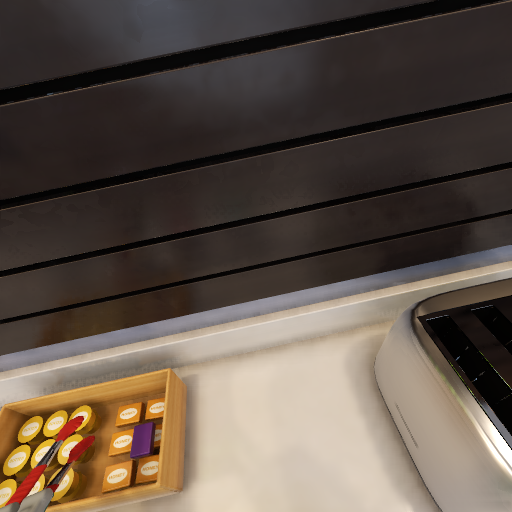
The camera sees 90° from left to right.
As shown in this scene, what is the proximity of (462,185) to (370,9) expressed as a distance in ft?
0.80

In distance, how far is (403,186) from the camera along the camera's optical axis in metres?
0.33

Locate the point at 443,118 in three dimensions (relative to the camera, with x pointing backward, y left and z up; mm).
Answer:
(-268, -197, 144)

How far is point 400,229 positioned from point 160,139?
0.33 metres

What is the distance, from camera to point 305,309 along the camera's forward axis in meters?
0.48

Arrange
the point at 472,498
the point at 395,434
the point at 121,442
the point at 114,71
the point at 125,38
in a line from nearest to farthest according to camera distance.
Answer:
the point at 125,38 → the point at 114,71 → the point at 472,498 → the point at 395,434 → the point at 121,442

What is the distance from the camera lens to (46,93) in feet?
0.70

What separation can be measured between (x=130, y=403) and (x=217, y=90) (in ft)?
1.82

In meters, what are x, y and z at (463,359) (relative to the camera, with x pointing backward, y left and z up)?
(-0.332, -0.270, -0.135)

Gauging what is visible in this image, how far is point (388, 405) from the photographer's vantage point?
1.381 ft

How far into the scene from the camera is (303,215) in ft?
1.07

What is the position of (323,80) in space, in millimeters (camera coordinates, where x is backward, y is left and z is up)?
(-228, -60, 157)

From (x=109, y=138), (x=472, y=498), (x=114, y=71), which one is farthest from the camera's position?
(x=472, y=498)

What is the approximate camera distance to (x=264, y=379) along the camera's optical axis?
1.643 feet

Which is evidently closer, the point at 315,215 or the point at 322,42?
the point at 322,42

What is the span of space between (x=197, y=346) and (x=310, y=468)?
270 mm

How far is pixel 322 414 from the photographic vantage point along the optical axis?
44.5 cm

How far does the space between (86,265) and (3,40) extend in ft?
0.73

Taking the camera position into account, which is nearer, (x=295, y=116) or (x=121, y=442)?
(x=295, y=116)

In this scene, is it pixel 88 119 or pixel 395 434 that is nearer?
pixel 88 119

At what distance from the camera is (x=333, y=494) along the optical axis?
1.220 ft

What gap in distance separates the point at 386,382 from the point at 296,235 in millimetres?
288

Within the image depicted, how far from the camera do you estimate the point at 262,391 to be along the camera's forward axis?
1.593ft
